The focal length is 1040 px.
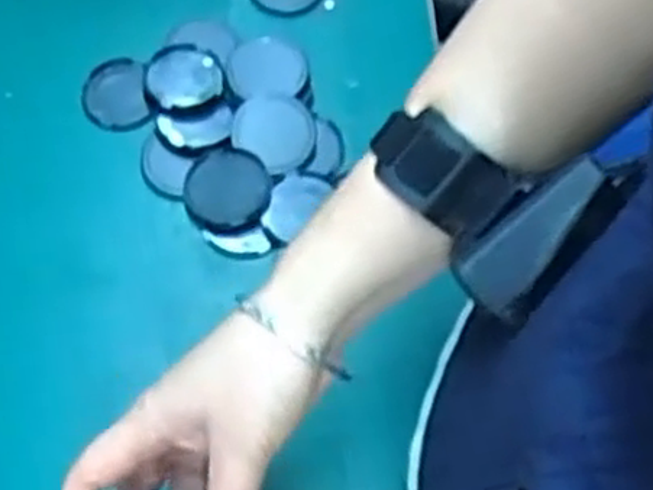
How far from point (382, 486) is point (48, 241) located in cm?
25.6

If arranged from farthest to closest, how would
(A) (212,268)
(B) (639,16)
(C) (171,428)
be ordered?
(A) (212,268), (C) (171,428), (B) (639,16)

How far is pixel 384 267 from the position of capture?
1.380ft

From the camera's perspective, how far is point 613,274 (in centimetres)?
33.5

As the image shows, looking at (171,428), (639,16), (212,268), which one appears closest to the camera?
(639,16)

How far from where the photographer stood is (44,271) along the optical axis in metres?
0.607

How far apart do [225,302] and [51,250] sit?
0.363 feet

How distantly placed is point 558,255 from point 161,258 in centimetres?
27.1

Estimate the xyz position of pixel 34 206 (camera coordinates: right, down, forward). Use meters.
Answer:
(-0.178, -0.023, 0.613)

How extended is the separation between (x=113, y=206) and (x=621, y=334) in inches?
14.65

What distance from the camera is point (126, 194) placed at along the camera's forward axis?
61.3 cm

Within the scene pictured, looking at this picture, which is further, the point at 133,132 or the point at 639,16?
the point at 133,132

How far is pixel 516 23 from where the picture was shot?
0.396m

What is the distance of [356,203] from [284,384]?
0.259ft

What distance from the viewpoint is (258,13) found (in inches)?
26.57

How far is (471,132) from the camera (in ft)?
1.343

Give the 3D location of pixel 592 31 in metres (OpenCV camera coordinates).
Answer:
(0.098, -0.080, 0.395)

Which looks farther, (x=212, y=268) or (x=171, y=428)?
(x=212, y=268)

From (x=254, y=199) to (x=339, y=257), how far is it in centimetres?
19.3

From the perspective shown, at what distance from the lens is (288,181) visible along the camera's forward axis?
2.028ft

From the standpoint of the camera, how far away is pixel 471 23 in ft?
1.353

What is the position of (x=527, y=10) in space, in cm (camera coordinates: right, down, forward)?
(7.4, -8.8, 39.5)
